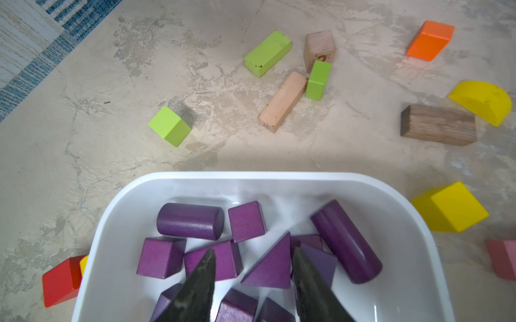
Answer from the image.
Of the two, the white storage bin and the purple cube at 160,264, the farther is the purple cube.
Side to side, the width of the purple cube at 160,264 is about 39 millimeters.
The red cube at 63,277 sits 177 millimeters from the camera.
